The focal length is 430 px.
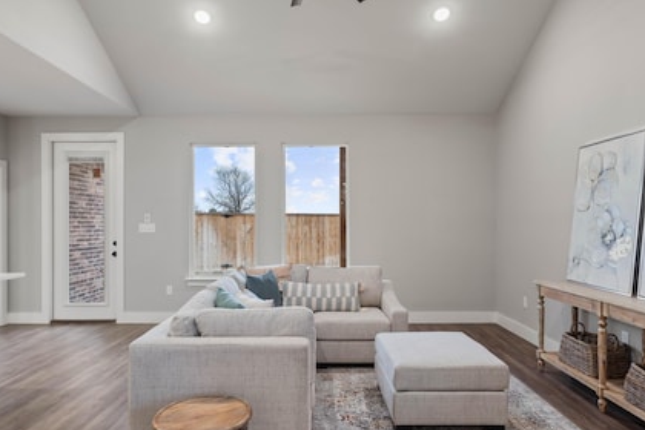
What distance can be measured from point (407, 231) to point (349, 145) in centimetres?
135

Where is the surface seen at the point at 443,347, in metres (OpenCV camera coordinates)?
(0.81, 0.90, 2.90)

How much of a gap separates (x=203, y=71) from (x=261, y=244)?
220cm

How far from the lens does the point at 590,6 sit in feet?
12.3

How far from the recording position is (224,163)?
567cm

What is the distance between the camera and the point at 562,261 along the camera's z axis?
4031 millimetres

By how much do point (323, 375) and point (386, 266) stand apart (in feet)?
7.30

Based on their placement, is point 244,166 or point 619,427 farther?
point 244,166

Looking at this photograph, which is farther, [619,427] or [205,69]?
[205,69]

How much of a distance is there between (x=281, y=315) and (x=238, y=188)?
3534 mm

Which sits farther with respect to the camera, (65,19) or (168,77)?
(168,77)

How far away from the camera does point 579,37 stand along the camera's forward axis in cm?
390

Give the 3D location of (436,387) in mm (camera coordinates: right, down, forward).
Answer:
(696, 1058, 2620)

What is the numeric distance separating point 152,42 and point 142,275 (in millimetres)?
2813

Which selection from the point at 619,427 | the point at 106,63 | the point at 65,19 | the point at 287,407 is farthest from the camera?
the point at 106,63

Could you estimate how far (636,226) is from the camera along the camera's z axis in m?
3.00

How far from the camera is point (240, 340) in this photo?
2188 millimetres

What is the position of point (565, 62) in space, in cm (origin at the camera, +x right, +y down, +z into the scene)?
(226, -142, 410)

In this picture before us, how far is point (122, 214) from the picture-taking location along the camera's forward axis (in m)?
5.51

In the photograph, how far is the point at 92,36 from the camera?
445 centimetres

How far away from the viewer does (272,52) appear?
15.7 feet

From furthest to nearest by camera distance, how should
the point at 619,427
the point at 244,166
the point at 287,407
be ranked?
the point at 244,166 > the point at 619,427 > the point at 287,407

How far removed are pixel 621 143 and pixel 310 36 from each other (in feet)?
9.92
